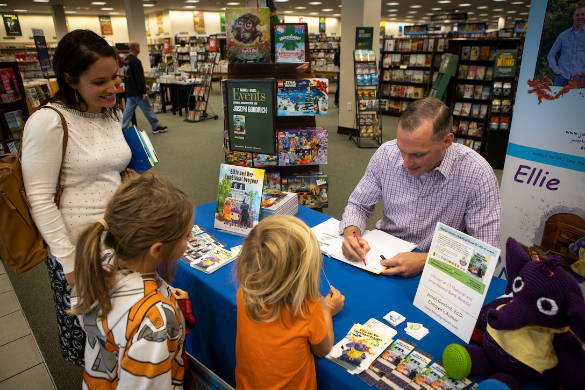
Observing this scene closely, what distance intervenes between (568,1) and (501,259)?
5.62ft

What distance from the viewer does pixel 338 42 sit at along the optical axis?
633 inches

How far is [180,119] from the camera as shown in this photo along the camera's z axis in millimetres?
9367

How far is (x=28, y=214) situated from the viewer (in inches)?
52.2

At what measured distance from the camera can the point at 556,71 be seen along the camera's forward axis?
7.22 ft

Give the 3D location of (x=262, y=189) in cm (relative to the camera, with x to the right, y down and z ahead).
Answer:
(-15, -3, 177)

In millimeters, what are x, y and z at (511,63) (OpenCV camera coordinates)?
(3321, -1993, 5402)

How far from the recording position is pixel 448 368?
0.98m

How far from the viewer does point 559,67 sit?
7.16ft

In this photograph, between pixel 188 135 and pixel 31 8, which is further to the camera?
pixel 31 8

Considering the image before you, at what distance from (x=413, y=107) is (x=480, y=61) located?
555 centimetres

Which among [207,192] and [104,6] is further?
[104,6]

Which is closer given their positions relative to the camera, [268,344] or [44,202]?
[268,344]

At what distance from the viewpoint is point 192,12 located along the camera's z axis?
1766 cm

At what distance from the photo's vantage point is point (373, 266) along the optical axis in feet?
5.02

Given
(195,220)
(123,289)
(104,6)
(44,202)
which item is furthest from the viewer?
(104,6)

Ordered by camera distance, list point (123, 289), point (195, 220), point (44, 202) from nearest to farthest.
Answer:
point (123, 289) → point (44, 202) → point (195, 220)

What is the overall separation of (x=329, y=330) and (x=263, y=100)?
1.68 metres

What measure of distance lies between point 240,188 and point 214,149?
16.6 feet

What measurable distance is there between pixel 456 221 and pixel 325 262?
0.68 metres

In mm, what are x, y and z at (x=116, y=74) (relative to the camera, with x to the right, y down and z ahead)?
(-795, -545, 1610)

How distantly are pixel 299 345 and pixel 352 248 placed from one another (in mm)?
648

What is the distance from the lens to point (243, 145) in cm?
257
